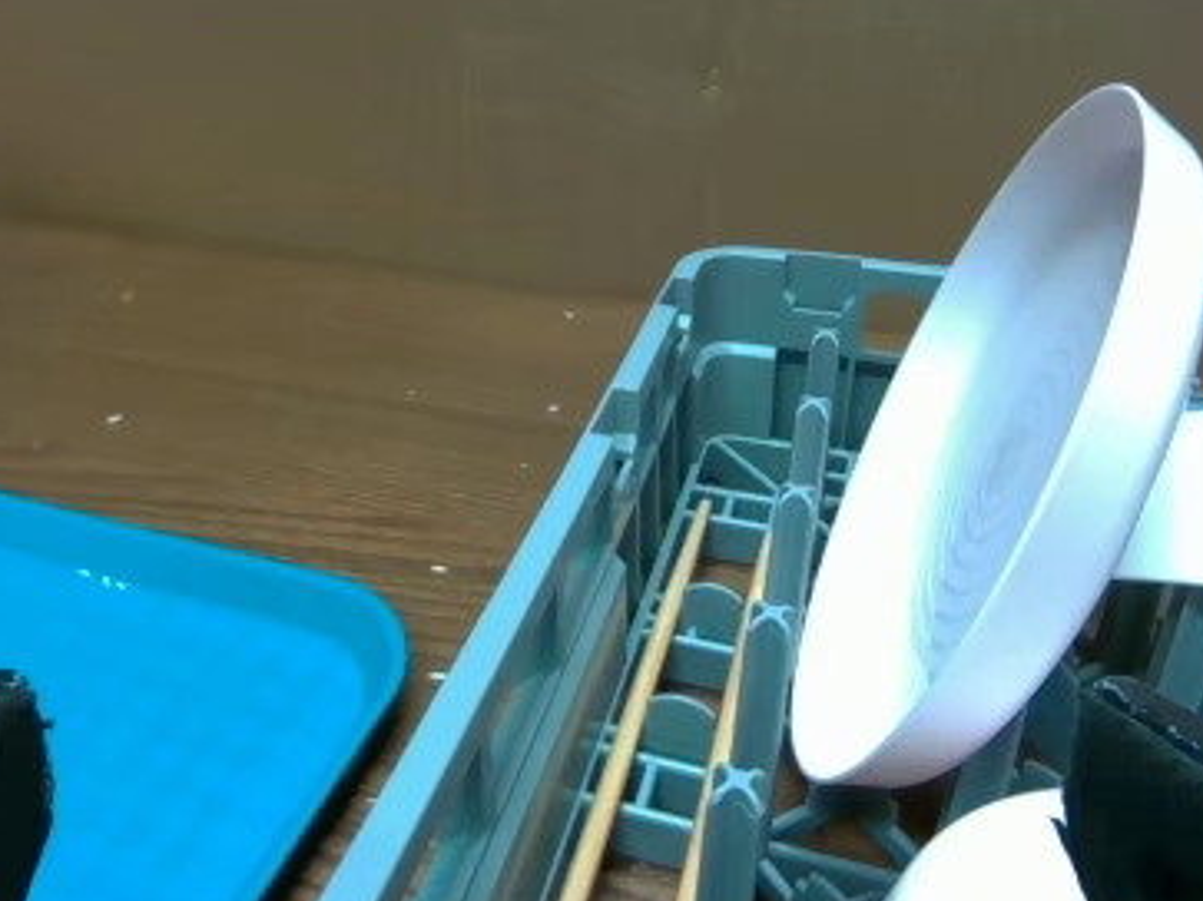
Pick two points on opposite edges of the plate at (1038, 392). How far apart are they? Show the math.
Actual span ≈ 14.9 cm
Edges: (867, 784), (1160, 116)
Span in pixels = √((1160 - 867)² + (784 - 116)²) = 729 px
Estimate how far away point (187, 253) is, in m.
0.73
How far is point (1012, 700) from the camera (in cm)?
19.5
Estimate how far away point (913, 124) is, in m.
0.56
